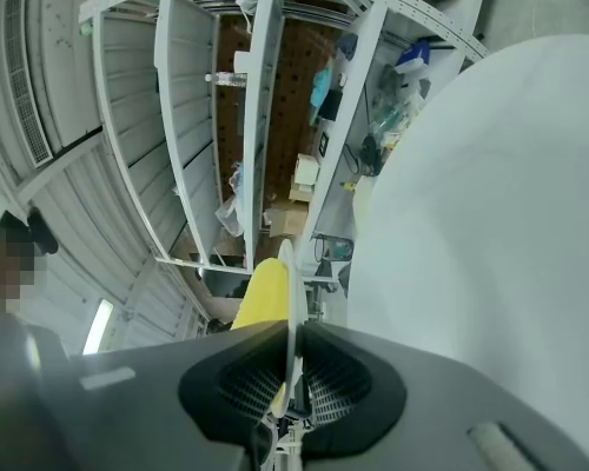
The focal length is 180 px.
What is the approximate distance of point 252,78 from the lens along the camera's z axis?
21.71 inches

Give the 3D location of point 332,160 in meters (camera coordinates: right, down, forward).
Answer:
(0.187, -0.368, 0.824)

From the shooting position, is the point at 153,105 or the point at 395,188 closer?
the point at 395,188

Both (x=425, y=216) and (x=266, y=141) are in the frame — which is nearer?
(x=425, y=216)

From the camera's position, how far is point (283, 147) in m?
1.333

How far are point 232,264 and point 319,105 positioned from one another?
146.8 cm

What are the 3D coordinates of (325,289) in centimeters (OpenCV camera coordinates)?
(36.3, 62.6, 200.3)

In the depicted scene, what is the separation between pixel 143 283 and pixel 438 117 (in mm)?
3093

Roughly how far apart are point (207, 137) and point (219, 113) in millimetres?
202

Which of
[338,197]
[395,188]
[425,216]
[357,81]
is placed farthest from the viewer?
[338,197]

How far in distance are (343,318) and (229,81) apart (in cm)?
194.9

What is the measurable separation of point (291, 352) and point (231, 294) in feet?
8.650

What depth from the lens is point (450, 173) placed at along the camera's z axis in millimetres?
139

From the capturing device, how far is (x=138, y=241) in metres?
2.093

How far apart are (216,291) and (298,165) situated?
2.178 m

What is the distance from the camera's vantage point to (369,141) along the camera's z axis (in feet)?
3.517

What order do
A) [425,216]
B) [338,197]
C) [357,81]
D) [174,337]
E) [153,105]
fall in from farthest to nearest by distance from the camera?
[174,337] → [338,197] → [153,105] → [357,81] → [425,216]

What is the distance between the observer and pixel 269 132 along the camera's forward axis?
1.241 metres

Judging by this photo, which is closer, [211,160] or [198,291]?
[211,160]

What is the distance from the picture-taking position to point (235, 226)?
126.4 cm

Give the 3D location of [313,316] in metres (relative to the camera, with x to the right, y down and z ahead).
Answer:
(0.273, 1.149, 2.389)

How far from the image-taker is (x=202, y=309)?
3.918 m

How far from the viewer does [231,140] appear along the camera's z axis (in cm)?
128.3
